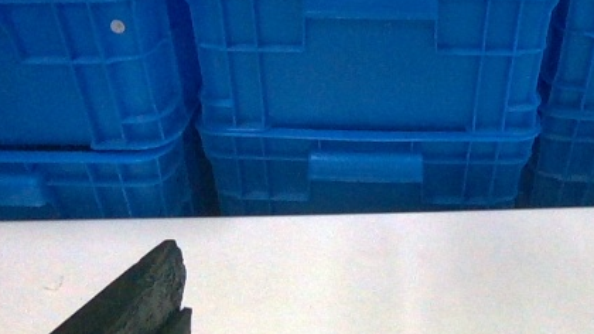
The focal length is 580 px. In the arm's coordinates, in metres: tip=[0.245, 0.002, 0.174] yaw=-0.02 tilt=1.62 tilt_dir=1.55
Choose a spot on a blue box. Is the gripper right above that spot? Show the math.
Blue box: at (392, 40)
Going straight down, the gripper lands: below the image
Gap right in the image ≈ 0.010 m
Gap up in the image ≈ 0.366 m
Image right, in the arm's axes = (cos(yaw), sin(yaw)) = (cos(-0.02), sin(-0.02)) = (1.000, -0.020)
Image up, in the arm's axes = (-sin(yaw), cos(yaw)) = (0.020, 1.000)
Move = gap right * image right + gap up * image up = 0.010 * (1.000, -0.020) + 0.366 * (0.020, 1.000) = (0.017, 0.366) m
Target = tip + move = (0.245, 0.002) + (0.017, 0.366) = (0.262, 0.368) m
Distance to move = sqrt(0.017^2 + 0.366^2) = 0.366 m
Lined up (within 0.02 m)? 0.366 >= 0.02, so no
